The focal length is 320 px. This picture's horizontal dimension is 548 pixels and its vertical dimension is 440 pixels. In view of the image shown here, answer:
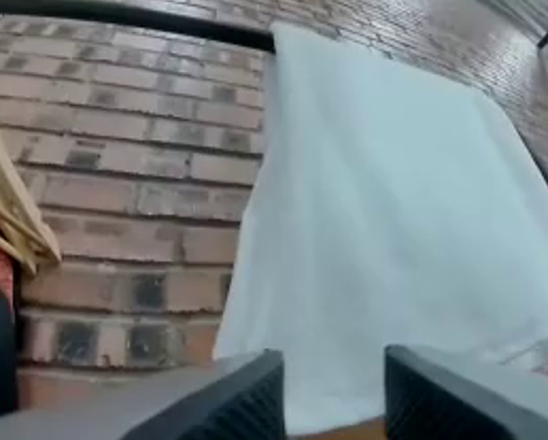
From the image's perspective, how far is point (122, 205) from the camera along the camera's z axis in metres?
0.402

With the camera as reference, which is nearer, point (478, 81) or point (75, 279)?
point (75, 279)

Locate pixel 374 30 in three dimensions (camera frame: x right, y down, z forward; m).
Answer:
(0.334, -0.661, 0.961)

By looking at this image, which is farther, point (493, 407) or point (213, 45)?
point (213, 45)

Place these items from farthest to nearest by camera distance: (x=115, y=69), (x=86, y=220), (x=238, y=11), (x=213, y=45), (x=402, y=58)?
1. (x=402, y=58)
2. (x=238, y=11)
3. (x=213, y=45)
4. (x=115, y=69)
5. (x=86, y=220)

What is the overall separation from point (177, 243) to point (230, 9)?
26.19 inches

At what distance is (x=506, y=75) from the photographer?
128.9 cm

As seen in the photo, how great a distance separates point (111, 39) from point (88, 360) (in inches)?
22.15

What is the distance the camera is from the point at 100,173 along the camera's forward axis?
1.361 feet

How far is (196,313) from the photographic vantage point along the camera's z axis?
0.363m

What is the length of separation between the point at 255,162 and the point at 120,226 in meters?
0.219

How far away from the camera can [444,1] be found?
1.810 metres

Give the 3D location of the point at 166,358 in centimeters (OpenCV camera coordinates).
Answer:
(-11.6, 14.6, 33.0)

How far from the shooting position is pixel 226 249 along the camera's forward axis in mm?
413

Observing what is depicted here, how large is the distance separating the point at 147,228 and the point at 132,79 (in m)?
0.291

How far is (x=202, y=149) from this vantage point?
48.4cm

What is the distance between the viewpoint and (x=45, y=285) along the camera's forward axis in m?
0.328

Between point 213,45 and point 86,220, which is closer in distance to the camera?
point 86,220

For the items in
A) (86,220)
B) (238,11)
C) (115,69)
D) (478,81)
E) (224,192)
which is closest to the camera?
(86,220)

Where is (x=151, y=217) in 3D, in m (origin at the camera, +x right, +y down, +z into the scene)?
(-0.155, -0.001, 0.406)

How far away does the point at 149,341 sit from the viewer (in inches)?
13.14

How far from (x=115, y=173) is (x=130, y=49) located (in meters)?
0.295
